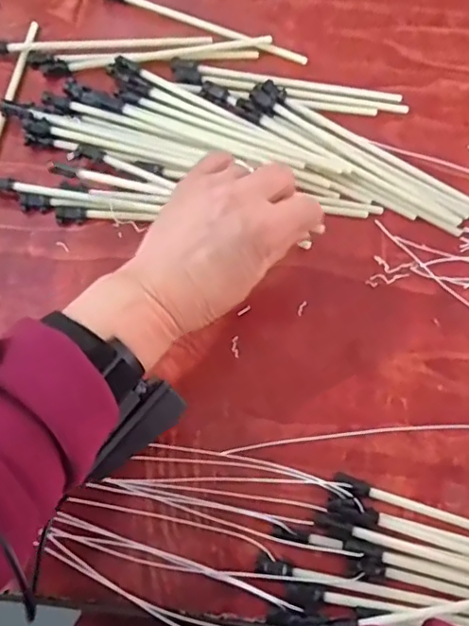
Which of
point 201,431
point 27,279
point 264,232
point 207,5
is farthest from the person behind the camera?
point 207,5

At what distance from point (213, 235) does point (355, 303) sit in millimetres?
155

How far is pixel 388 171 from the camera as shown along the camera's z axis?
1.530ft

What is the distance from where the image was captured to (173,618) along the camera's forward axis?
1.106 ft

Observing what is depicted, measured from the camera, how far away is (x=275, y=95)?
0.479 metres

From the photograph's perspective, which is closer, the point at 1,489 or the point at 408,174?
the point at 1,489

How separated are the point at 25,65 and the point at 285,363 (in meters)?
0.344

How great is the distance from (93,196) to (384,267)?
0.231 meters

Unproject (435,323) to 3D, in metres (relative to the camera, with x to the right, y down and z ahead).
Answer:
(0.148, 0.008, 0.425)

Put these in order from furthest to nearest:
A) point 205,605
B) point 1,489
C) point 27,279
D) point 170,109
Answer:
1. point 170,109
2. point 27,279
3. point 205,605
4. point 1,489

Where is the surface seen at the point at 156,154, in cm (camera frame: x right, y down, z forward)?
(-6.2, -12.5, 45.7)

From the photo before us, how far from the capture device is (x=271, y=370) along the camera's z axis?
40.1 centimetres

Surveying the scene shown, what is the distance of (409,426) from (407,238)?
14.6cm

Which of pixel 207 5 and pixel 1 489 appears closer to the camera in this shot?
pixel 1 489

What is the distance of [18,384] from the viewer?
0.262m

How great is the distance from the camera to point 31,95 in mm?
492

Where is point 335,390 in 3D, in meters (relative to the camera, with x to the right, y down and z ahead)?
(0.071, 0.054, 0.403)

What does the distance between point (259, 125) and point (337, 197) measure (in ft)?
0.284

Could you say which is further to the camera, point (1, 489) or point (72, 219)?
point (72, 219)

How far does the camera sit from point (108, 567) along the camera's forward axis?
351 mm

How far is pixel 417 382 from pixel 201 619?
21.4 cm

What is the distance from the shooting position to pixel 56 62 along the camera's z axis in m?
0.493

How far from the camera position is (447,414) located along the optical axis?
0.399 meters
